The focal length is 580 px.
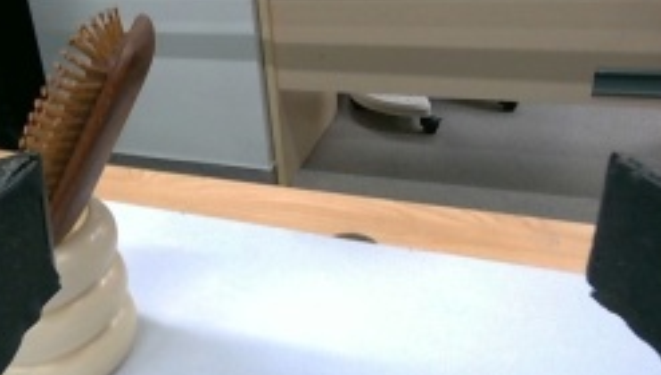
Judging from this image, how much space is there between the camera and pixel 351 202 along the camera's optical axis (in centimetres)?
55.1

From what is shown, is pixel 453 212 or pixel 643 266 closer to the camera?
pixel 643 266

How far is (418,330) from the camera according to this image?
1.254 ft

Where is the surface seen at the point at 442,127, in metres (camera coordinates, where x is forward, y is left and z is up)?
(2.087, -0.388, 0.215)

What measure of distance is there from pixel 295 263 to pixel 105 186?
0.862 ft

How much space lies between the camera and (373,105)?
206.1cm

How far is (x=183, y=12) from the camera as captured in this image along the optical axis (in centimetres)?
151.1

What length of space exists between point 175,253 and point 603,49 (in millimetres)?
1163

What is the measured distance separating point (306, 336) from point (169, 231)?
0.562 feet

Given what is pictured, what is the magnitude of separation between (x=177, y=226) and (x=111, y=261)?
0.16 meters

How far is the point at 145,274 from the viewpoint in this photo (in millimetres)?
438

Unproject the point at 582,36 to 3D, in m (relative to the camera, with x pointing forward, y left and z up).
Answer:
(1.304, -0.543, 0.332)

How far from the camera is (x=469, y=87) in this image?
4.757 feet

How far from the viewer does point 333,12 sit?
143.6 cm

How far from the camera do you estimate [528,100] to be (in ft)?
4.69

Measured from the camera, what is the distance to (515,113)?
2147 millimetres

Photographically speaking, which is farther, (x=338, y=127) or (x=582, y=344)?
(x=338, y=127)

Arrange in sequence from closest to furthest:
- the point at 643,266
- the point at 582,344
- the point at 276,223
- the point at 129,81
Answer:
the point at 643,266 → the point at 129,81 → the point at 582,344 → the point at 276,223

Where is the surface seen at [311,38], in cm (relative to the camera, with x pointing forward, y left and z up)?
(149.3, 5.1, 38.8)

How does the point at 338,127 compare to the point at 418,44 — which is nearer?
the point at 418,44

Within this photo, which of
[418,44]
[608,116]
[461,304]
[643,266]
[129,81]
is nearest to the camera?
[643,266]

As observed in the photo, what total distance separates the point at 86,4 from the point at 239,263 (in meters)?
1.45

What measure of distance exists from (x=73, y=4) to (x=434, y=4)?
1.04 metres
